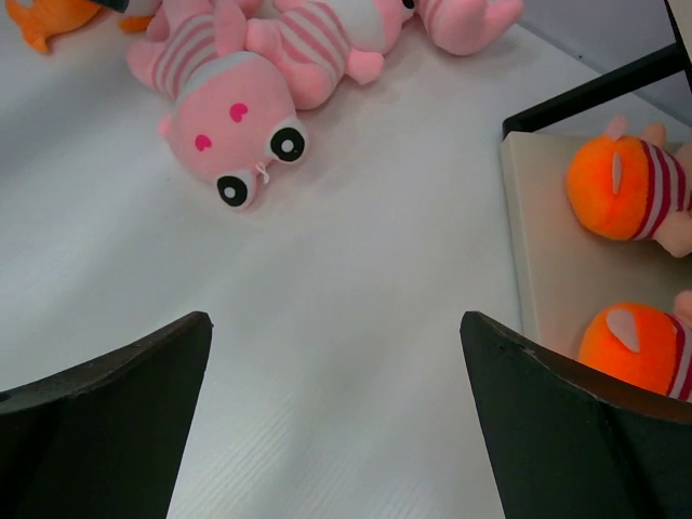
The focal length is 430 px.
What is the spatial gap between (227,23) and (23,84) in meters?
0.241

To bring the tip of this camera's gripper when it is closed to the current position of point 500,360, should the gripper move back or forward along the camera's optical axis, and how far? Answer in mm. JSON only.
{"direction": "back", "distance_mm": 34}

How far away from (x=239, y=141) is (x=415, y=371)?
0.772 ft

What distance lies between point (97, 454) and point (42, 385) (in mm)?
18

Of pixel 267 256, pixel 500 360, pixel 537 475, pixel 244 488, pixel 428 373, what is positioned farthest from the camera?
pixel 267 256

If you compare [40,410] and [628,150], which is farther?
[628,150]

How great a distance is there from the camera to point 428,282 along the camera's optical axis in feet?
1.219

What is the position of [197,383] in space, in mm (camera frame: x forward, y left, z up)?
(137, 48, -39)

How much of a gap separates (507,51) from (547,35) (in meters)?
0.067

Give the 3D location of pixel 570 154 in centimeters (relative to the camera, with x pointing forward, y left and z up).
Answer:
(39.9, -21.3, 10.4)

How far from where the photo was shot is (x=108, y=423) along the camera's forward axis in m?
0.085

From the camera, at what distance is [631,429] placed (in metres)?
0.063

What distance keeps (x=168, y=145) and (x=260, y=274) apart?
168 millimetres

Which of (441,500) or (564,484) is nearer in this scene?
(564,484)

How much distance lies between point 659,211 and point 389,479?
27.9 cm

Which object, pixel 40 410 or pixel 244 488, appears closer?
pixel 40 410

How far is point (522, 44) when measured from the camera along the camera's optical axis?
1.618 ft

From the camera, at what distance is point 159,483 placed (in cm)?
10.8

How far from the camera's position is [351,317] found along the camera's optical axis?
1.169ft

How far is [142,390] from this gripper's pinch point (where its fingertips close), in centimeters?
6.8

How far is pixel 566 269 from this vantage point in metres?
0.352

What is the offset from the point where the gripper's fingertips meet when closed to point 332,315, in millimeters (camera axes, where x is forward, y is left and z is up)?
(207, 8, -24)

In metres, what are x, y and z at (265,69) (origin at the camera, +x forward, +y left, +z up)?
(0.349, 0.067, 0.160)

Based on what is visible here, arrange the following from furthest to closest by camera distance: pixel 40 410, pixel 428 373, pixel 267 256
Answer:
1. pixel 267 256
2. pixel 428 373
3. pixel 40 410

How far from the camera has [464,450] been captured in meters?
0.320

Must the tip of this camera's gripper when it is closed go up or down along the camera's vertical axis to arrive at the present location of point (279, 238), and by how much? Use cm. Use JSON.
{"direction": "up", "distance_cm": 4.2}

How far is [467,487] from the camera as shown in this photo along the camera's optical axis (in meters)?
0.310
